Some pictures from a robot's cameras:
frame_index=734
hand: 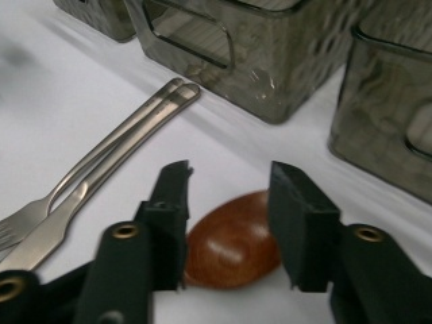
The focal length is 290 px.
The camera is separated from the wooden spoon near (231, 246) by 5.3 inches.
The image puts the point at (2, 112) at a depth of 9.7 inches.
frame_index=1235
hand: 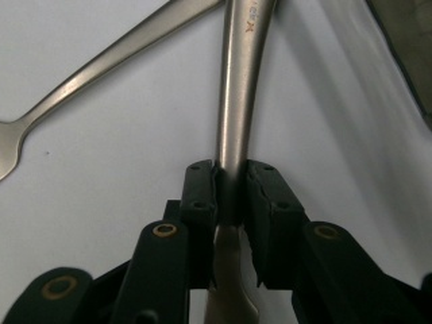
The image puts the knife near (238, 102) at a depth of 3.4 inches.
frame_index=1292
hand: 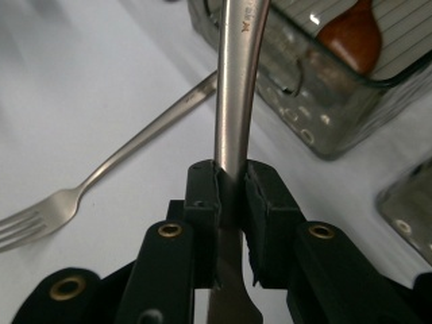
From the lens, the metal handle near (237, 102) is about 3.4 inches away.
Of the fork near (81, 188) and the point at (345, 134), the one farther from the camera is the fork near (81, 188).
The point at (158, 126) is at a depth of 7.7 inches.
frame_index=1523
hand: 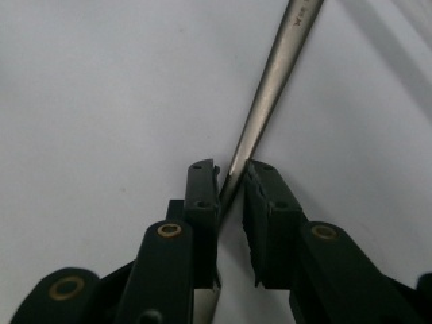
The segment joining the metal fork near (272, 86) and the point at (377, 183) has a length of 2.0 inches.
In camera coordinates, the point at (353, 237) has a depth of 4.2 inches.
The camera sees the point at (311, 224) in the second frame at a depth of 2.7 inches.
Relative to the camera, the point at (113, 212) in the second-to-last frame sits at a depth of 7.0 inches.
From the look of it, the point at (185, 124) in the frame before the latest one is 7.7 inches from the camera.
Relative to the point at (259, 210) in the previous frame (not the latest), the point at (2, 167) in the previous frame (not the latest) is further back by 4.8 inches.
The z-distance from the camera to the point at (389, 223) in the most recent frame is 4.2 inches.
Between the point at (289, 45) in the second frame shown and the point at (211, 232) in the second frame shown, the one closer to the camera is the point at (211, 232) in the second frame shown.
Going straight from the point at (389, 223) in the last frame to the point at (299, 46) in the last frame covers 2.9 inches.
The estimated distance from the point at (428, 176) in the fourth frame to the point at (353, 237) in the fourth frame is 1.4 inches.
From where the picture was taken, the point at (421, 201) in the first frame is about 6.0 inches away.
